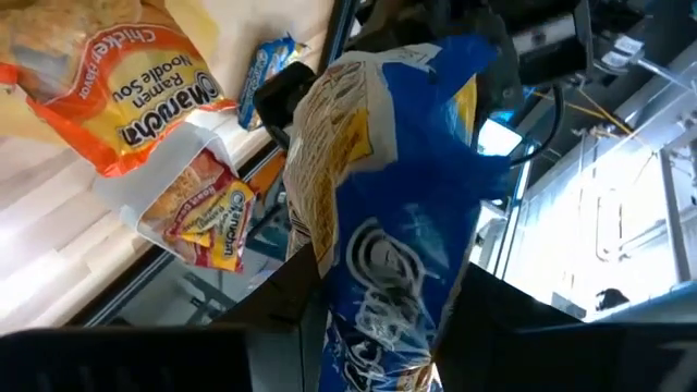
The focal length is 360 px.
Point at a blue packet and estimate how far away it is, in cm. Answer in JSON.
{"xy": [277, 53], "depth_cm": 46.7}
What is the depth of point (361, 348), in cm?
8.2
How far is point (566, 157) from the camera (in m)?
4.417
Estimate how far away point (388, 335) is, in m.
0.078
